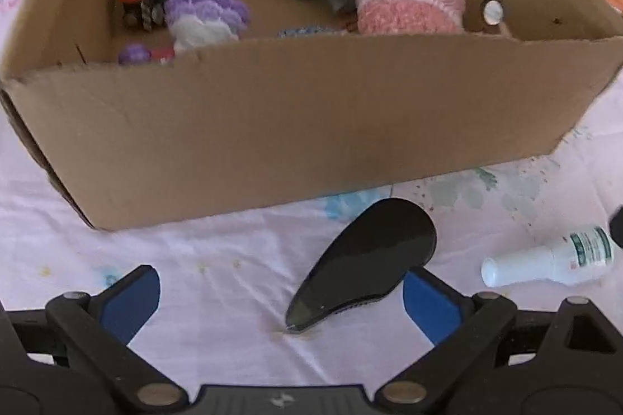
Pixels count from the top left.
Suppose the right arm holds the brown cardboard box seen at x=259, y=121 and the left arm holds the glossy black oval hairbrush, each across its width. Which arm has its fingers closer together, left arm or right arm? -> left arm
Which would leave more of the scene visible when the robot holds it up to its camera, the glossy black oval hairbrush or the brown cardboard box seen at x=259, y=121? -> the glossy black oval hairbrush
